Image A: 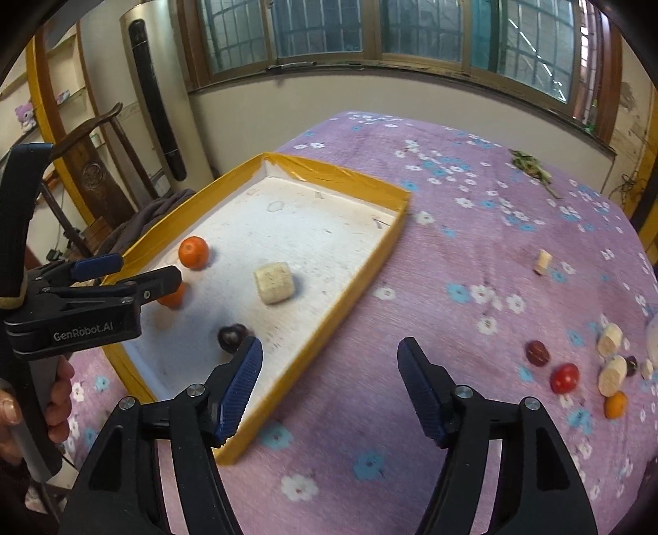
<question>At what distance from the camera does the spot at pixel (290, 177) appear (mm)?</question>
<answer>344 millimetres</answer>
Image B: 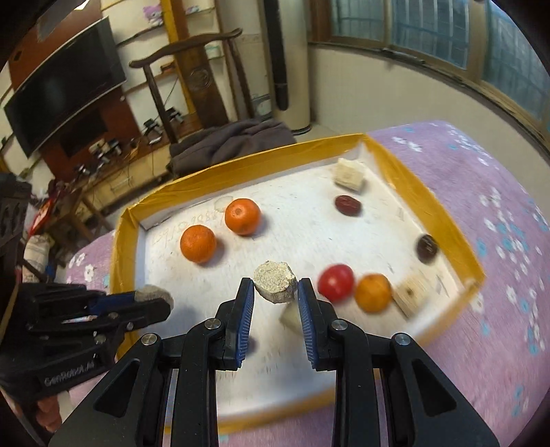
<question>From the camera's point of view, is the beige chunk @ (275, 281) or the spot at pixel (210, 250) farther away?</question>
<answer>the spot at pixel (210, 250)</answer>
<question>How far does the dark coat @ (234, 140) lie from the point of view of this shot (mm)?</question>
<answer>699 millimetres</answer>
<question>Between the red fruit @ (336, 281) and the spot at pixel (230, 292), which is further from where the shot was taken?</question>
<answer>the spot at pixel (230, 292)</answer>
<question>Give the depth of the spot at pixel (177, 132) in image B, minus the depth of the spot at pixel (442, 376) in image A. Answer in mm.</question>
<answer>1308 millimetres</answer>
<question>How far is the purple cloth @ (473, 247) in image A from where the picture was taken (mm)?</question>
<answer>251 millimetres</answer>
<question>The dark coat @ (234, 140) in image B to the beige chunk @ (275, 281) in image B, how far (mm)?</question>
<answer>689 millimetres</answer>
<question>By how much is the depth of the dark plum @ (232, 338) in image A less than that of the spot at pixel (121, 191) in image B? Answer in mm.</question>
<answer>1123 millimetres</answer>
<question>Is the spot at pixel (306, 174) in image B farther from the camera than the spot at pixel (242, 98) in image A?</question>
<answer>no</answer>
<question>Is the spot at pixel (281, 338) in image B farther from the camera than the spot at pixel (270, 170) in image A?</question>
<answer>no</answer>
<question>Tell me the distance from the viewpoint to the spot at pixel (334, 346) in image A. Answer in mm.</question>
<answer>199 millimetres</answer>
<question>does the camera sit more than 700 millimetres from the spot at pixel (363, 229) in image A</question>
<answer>no</answer>
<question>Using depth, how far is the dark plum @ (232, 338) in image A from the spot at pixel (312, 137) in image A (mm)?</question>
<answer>442 millimetres</answer>
